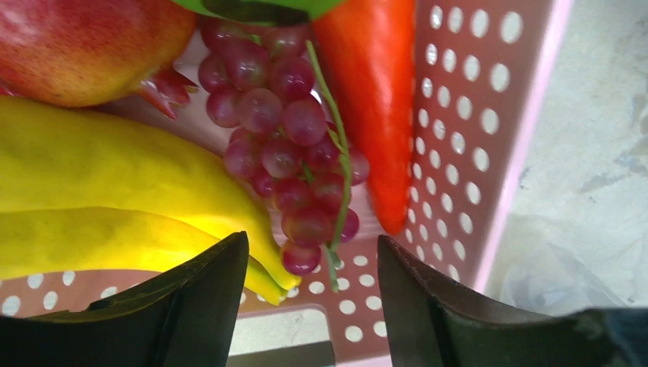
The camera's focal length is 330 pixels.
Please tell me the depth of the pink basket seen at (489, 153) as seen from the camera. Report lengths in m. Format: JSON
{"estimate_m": 0.116}
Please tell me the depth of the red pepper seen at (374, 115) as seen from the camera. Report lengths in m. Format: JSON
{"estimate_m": 0.143}
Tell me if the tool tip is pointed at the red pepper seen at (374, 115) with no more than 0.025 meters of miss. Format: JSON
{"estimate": false}
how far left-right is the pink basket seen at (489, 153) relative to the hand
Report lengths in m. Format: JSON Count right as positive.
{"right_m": 0.064}
